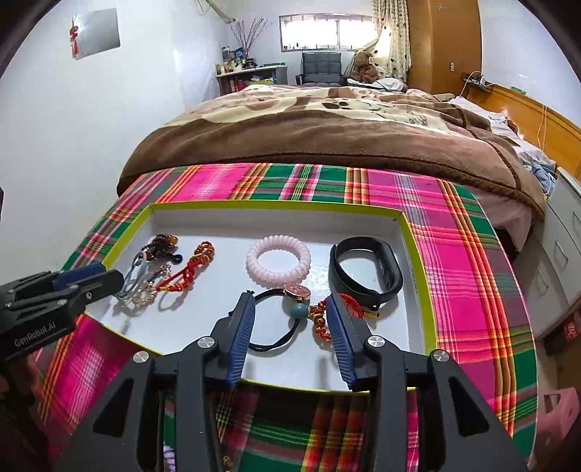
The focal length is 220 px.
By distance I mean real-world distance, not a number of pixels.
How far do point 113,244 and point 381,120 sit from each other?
867mm

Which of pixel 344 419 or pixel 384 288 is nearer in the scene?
pixel 344 419

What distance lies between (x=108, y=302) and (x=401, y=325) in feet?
0.889

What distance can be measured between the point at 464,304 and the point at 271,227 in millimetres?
197

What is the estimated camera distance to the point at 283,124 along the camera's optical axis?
0.650m

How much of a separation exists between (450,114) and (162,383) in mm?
1369

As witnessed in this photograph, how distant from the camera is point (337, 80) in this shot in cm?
191.9

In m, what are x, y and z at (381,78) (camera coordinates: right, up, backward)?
(1.071, 1.895, -1.886)

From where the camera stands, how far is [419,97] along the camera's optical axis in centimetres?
98.7

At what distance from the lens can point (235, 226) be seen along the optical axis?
0.738ft

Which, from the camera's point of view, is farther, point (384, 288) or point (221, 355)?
point (384, 288)

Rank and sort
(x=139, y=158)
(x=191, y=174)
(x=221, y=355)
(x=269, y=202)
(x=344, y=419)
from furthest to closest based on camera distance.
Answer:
(x=139, y=158)
(x=191, y=174)
(x=269, y=202)
(x=344, y=419)
(x=221, y=355)

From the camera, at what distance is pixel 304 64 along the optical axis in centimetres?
196.8

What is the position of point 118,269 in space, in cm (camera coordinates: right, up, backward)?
(-18.0, -2.7, -18.5)

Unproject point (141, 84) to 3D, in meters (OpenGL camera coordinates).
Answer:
(-1.116, 1.210, -1.087)

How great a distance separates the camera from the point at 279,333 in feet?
0.487

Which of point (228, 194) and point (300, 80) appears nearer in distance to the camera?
point (228, 194)

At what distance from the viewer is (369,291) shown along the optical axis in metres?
0.145

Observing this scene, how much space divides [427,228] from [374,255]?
84 mm

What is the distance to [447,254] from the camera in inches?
7.21

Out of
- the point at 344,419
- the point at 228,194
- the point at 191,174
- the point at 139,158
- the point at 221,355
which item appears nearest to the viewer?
the point at 221,355

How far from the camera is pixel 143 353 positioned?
0.064 metres

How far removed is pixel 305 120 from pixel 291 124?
0.208ft
